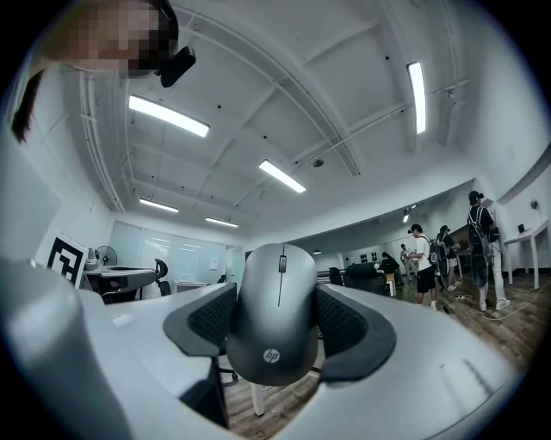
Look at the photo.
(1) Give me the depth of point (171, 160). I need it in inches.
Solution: About 111.0 in
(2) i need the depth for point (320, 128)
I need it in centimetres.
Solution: About 210.3 cm
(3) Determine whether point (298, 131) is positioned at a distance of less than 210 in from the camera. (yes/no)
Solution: Yes
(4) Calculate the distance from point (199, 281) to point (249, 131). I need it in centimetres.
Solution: About 536.5 cm
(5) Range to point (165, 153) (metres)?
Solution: About 2.550 m
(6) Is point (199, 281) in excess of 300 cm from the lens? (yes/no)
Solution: Yes
